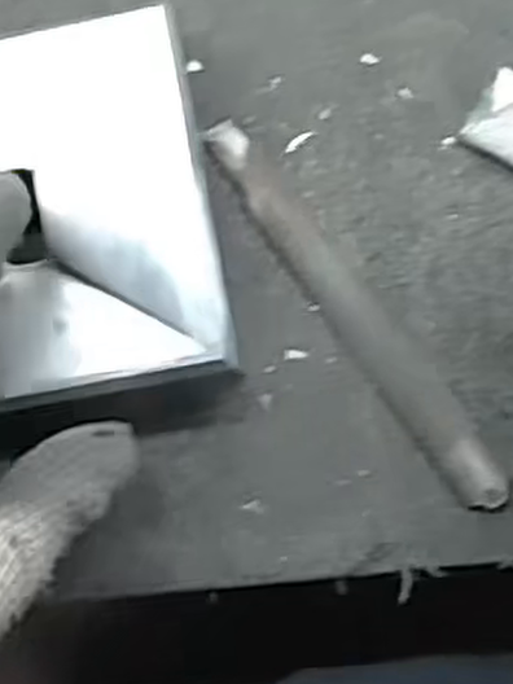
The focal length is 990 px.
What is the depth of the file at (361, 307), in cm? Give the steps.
Opposite edges: (214, 125), (503, 504)
Physical span ≈ 17.2 cm
Apparent span = √((503 - 214)² + (504 - 125)²) = 477 px
Distance from the camera = focal length × physical span / apparent span = 990 × 17.2 / 477 = 35.7 cm
